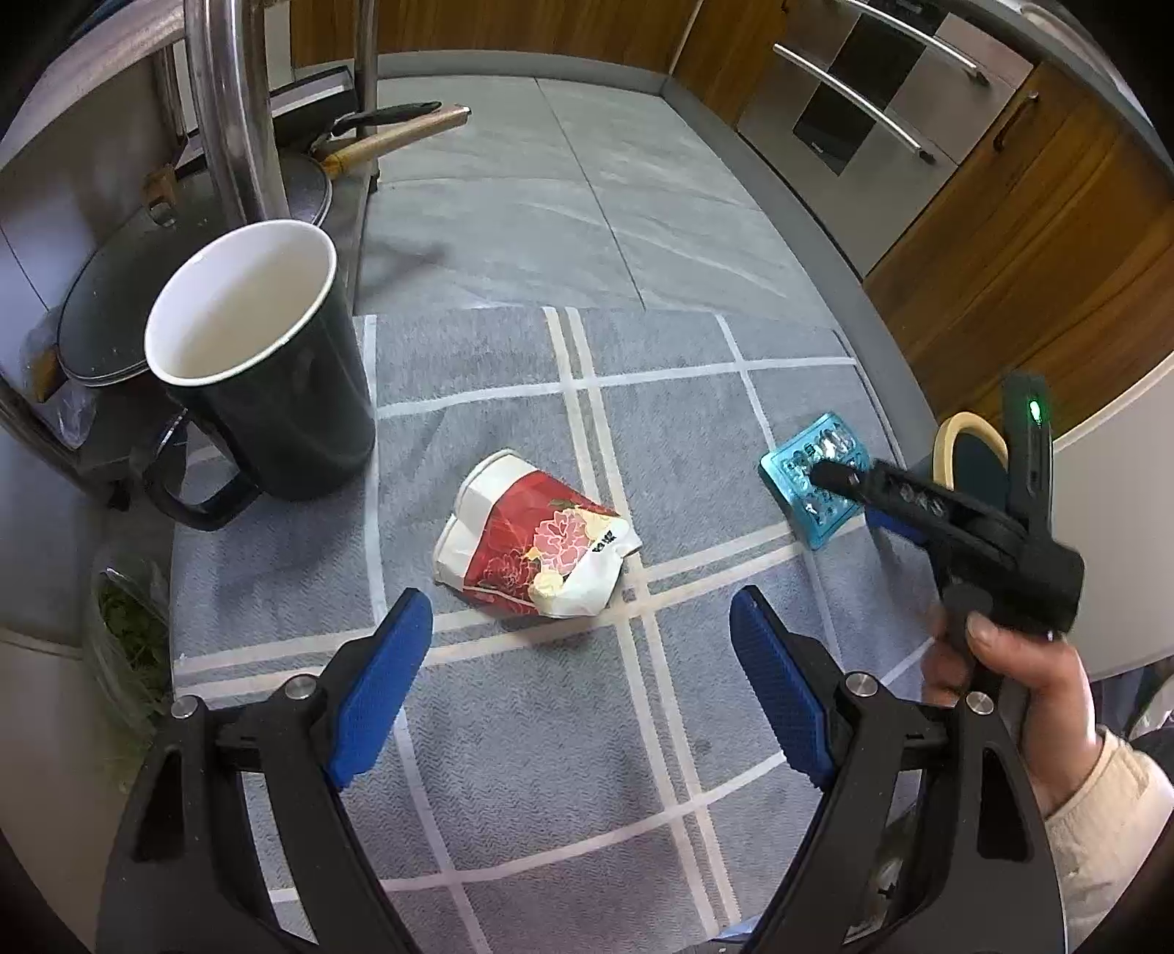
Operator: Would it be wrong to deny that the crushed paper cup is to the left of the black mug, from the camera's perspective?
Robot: no
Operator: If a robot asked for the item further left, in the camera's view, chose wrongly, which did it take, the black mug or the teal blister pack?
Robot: the teal blister pack
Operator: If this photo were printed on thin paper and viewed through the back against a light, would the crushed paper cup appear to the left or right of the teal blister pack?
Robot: right
